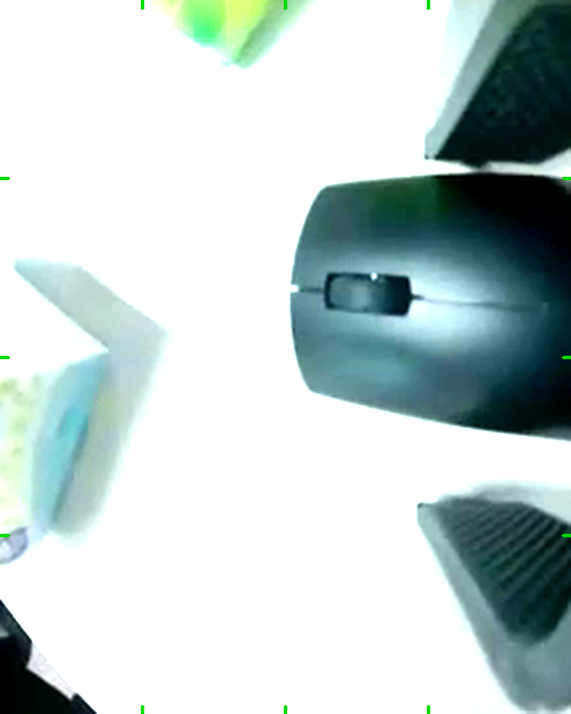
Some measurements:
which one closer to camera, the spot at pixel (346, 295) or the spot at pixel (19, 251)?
the spot at pixel (346, 295)
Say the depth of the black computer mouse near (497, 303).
approx. 9.3 centimetres
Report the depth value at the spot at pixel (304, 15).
approx. 10.9 centimetres
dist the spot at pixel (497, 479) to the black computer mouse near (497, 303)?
approx. 5.3 centimetres
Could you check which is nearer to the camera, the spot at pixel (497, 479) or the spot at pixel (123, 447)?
the spot at pixel (497, 479)
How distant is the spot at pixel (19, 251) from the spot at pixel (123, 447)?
approx. 11.4 centimetres
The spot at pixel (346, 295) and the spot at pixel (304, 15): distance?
approx. 9.8 centimetres
